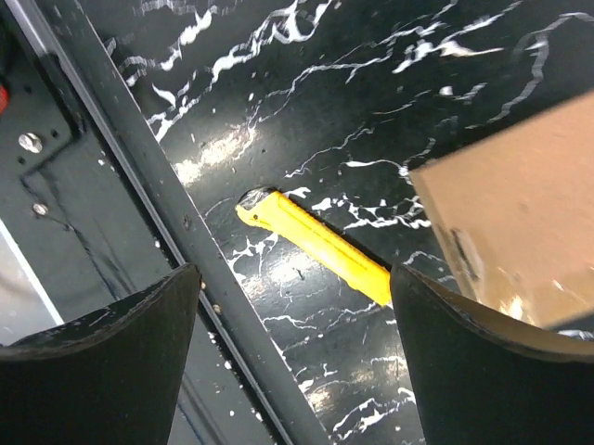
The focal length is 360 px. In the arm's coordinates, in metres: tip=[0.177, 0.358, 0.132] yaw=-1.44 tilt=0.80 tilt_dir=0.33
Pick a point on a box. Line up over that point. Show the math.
Box: at (508, 201)
Going straight down, the gripper lands at: (329, 239)
Error right in the image ~ 0.097 m
Error up in the image ~ 0.028 m
Image right, in the arm's axes = (cos(yaw), sin(yaw)) = (cos(-1.44), sin(-1.44)) = (0.130, -0.991)
Image up, in the arm's axes = (-sin(yaw), cos(yaw)) = (0.991, 0.130)
Move = error right * image right + error up * image up = 0.097 * (0.130, -0.991) + 0.028 * (0.991, 0.130) = (0.040, -0.092) m
Target = tip + move = (0.177, 0.358) + (0.040, -0.092) = (0.217, 0.266) m
Length of the move = sqrt(0.040**2 + (-0.092)**2) = 0.100 m
Lined up before moving (within 0.02 m)? 0.100 >= 0.02, so no
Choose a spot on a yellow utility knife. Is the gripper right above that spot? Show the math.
Yellow utility knife: at (263, 208)
Going straight down, the gripper lands at: (329, 239)
Error right in the image ~ -0.048 m
Error up in the image ~ 0.021 m
Image right, in the arm's axes = (cos(yaw), sin(yaw)) = (cos(-1.44), sin(-1.44)) = (0.130, -0.991)
Image up, in the arm's axes = (-sin(yaw), cos(yaw)) = (0.991, 0.130)
Move = error right * image right + error up * image up = -0.048 * (0.130, -0.991) + 0.021 * (0.991, 0.130) = (0.015, 0.050) m
Target = tip + move = (0.177, 0.358) + (0.015, 0.050) = (0.192, 0.408) m
Length of the move = sqrt(0.015**2 + 0.050**2) = 0.052 m
Lined up (within 0.02 m)? 0.052 >= 0.02, so no
